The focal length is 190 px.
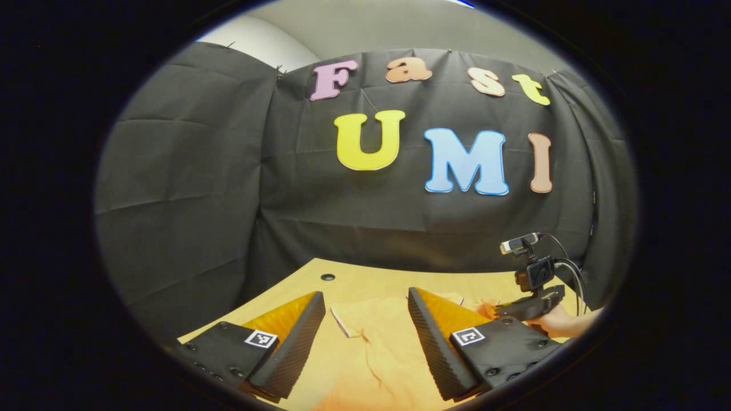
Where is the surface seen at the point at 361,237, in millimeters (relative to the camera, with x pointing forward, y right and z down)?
(843, -19, 150)

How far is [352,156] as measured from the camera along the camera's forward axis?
2.831 feet

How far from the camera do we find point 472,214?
0.67 meters

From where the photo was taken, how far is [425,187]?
0.75 meters

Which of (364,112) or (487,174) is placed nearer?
(487,174)

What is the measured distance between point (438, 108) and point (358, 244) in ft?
2.81

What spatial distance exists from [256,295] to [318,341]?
89.0 cm

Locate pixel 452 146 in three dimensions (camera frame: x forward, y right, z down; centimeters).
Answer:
(70.4, 38.9, -32.0)

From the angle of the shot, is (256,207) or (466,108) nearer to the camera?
(466,108)

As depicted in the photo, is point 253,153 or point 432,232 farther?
point 253,153

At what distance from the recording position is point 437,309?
102 mm

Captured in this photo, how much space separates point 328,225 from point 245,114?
1.02 m

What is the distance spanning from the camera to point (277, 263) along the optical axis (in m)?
1.02

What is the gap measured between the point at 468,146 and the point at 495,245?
51.7cm

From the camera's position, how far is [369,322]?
0.42 m

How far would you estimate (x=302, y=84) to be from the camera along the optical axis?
958 mm

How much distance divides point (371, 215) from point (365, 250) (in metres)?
0.19

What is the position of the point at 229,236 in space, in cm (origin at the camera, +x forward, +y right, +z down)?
(80.5, -75.7, 16.8)

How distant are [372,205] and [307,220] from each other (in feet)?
1.18

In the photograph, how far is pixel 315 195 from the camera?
915mm

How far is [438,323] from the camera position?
3.29 inches

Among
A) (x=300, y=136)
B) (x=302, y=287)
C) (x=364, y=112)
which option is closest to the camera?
(x=302, y=287)

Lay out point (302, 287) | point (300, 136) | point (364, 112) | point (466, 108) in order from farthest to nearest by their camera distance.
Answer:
point (300, 136) > point (364, 112) > point (466, 108) > point (302, 287)
